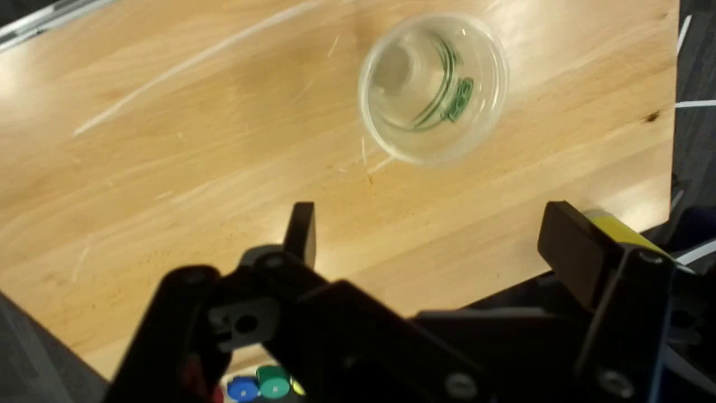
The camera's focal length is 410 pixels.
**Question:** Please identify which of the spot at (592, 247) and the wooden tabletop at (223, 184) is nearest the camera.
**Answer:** The spot at (592, 247) is closer to the camera.

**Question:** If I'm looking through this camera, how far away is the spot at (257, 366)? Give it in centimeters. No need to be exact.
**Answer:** About 51 centimeters from the camera.

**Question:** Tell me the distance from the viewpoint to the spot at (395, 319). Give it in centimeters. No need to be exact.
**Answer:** The spot at (395, 319) sits about 8 centimeters away.

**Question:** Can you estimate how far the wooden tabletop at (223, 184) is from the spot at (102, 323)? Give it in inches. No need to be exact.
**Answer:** Best guess: 8 inches.

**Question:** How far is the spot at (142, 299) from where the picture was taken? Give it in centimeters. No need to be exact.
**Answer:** Around 44 centimeters.

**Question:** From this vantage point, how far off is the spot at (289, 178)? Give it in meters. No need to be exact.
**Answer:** Somewhere near 0.40 meters.

